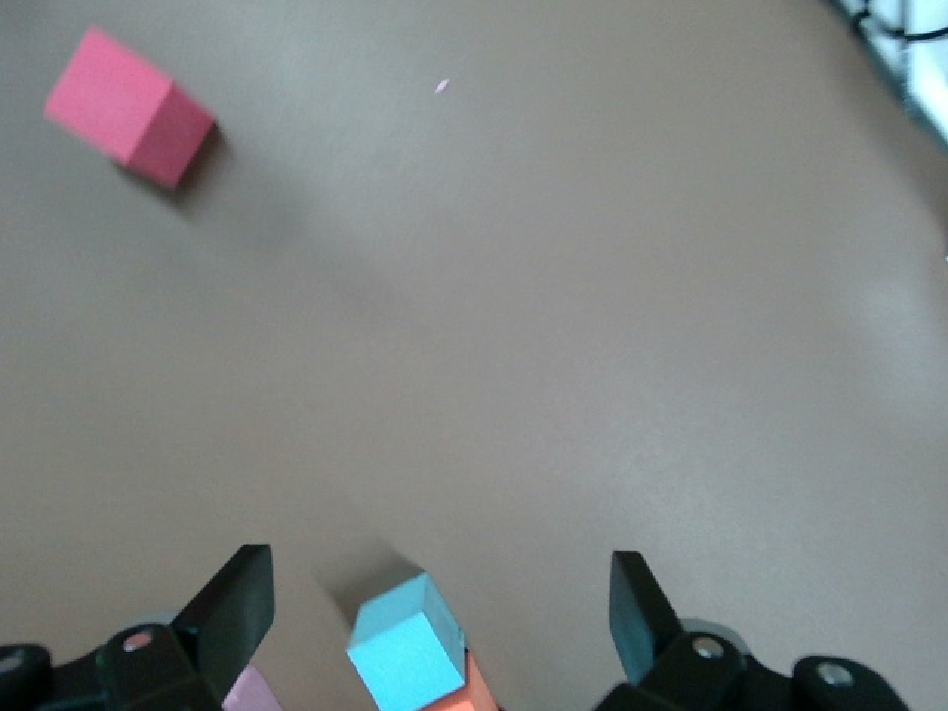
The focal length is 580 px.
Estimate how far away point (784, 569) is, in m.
0.443
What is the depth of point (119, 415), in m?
0.426
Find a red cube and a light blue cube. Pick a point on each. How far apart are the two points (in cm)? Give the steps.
Red cube: pixel (129, 107), depth ≈ 35.3 cm
Light blue cube: pixel (405, 646), depth ≈ 37.2 cm
Gap across the image ≈ 38.3 cm
Depth gap = 37.2 - 35.3 = 1.9 cm
Total distance = sqrt(gap across the image^2 + depth gap^2) = sqrt(38.3^2 + 1.9^2) = 38.3 cm
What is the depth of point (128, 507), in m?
0.431
